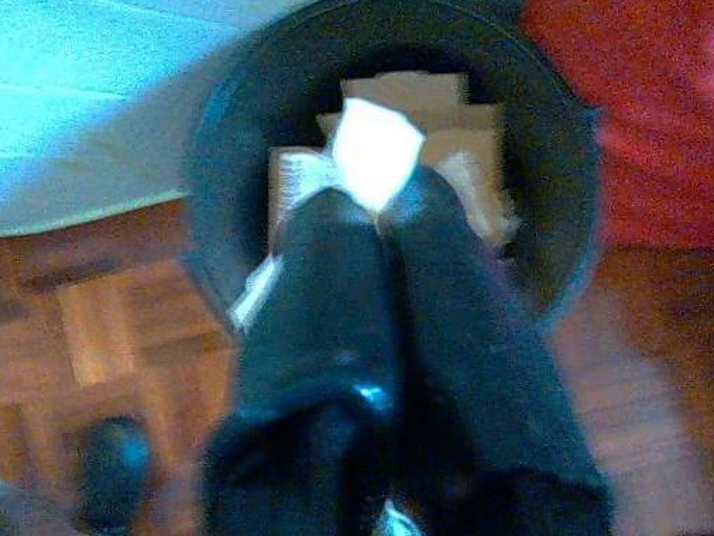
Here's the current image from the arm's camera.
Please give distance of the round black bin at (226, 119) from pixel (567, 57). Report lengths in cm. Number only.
25.6
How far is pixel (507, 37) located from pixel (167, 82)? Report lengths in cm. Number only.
27.4
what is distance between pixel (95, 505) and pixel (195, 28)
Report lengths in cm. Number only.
50.7
